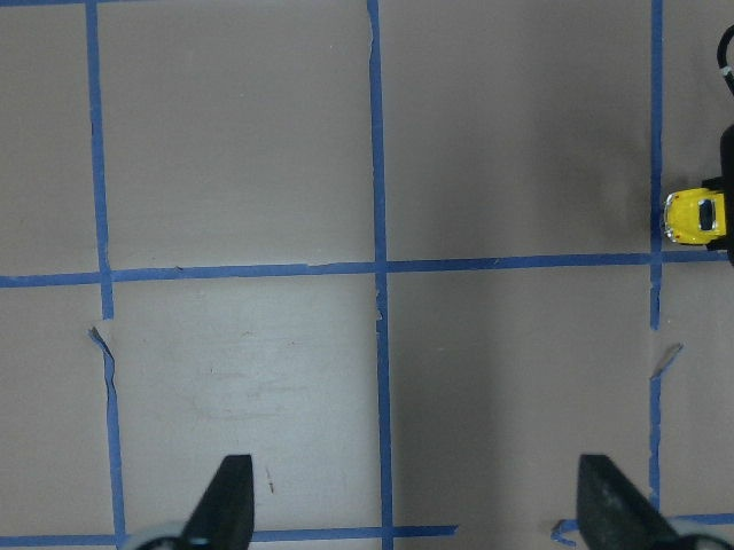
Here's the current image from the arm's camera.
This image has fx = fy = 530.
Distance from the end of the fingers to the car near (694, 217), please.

About 37.1 centimetres.

